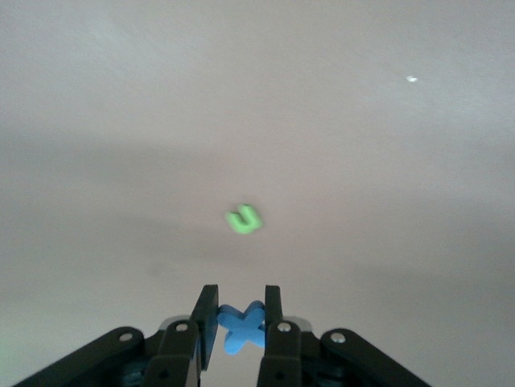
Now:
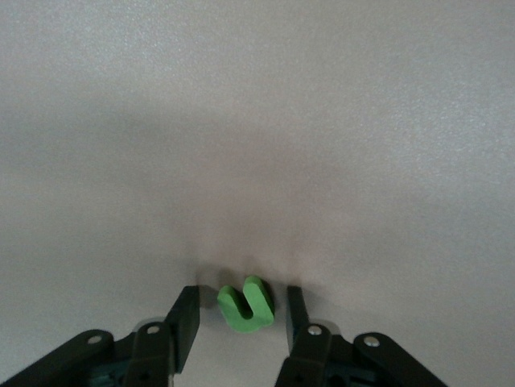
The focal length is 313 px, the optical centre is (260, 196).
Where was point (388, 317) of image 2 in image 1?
[320, 216]
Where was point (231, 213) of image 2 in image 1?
[232, 172]
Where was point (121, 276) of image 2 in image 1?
[178, 214]
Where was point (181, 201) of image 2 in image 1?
[205, 170]
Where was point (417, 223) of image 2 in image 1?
[325, 165]
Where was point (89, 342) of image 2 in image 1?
on the gripper
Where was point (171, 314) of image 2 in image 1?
on the gripper
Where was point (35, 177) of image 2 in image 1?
[128, 168]
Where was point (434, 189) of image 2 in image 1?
[330, 146]
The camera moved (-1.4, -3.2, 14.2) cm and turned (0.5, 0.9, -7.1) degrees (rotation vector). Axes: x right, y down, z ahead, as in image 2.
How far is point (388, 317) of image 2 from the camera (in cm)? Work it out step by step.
Match in image 1: (320, 216)
Lens distortion: small
Without the rotation = (320, 216) rotated by (-0.5, -0.9, 7.1) degrees = (312, 226)
Disparity in y = 226 - 317 = -91 px
Pixels from centre = 226 - 196 = 30 px
Depth = (focal length * move down - pixels from centre * move ahead) / disparity = (313 * (-3.2) - 30 * 14.2) / (-91) = (-1001.6 - 426) / (-91) = -1427.6 / (-91) = 15.7 cm
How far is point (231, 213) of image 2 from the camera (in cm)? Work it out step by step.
Match in image 1: (232, 172)
Lens distortion: small
Without the rotation = (232, 172) rotated by (-0.5, -0.9, 7.1) degrees = (230, 171)
Disparity in y = 171 - 213 = -42 px
Pixels from centre = 171 - 196 = -25 px
Depth = (focal length * move down - pixels from centre * move ahead) / disparity = (313 * (-3.2) - (-25) * 14.2) / (-42) = (-1001.6 - (-355)) / (-42) = -646.6 / (-42) = 15.4 cm
